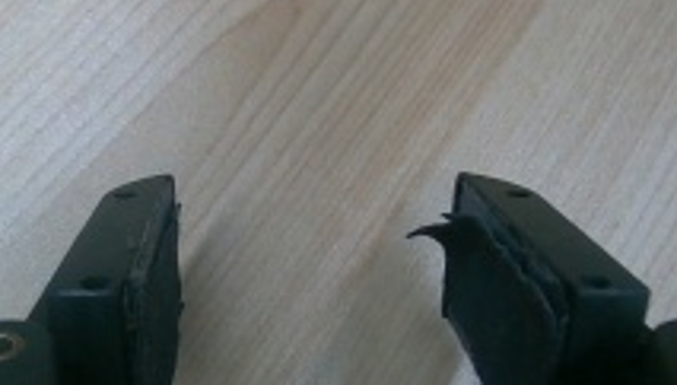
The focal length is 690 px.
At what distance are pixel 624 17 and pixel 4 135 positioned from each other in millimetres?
115

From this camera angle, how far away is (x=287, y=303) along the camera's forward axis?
0.359 feet

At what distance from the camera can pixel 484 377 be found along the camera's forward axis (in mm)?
89

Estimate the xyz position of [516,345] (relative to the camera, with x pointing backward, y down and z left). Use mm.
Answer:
(-81, 18, -20)

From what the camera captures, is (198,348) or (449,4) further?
(449,4)

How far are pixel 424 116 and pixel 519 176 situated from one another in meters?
0.02

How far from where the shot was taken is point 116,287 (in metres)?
0.07

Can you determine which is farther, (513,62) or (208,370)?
(513,62)

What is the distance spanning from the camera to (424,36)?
5.14 inches

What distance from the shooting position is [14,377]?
2.43 inches

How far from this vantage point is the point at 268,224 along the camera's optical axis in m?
0.11

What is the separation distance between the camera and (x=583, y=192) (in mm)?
124

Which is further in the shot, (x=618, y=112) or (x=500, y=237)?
(x=618, y=112)

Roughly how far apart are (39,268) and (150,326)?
0.04 metres

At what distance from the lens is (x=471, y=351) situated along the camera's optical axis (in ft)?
0.31

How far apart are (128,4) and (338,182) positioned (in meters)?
0.05

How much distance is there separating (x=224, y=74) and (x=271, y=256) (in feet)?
0.11

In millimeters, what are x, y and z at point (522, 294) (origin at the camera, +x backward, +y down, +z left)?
(-80, 12, -21)

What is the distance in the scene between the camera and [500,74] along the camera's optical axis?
13.0 cm

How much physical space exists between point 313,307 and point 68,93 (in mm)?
56

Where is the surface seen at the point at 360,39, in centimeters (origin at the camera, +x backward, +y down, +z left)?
(-12.8, -2.7, -0.4)
